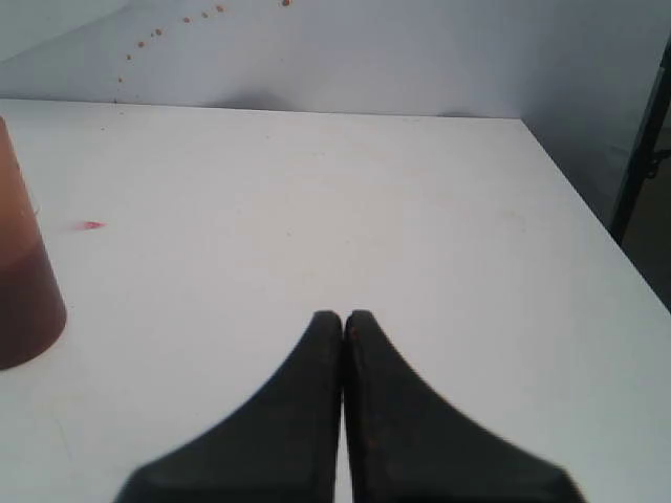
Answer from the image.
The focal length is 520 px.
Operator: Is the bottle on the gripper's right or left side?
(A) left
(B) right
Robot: A
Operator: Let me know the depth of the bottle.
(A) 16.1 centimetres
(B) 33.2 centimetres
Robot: B
